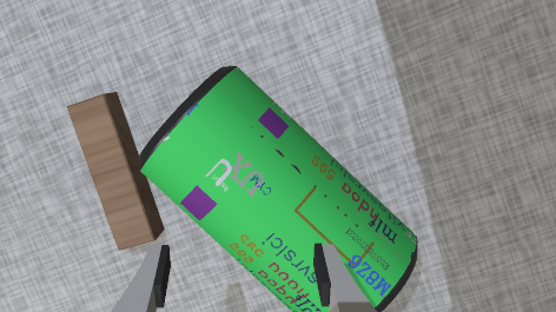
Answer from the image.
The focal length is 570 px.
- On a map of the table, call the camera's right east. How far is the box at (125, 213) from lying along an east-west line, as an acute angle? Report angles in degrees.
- 73°.
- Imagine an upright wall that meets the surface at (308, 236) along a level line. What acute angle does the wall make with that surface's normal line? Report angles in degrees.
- 9°.
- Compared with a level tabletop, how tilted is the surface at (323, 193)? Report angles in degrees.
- 40°.
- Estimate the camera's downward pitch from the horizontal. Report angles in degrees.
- 81°.
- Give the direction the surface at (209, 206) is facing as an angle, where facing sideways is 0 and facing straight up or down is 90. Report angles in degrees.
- 60°.
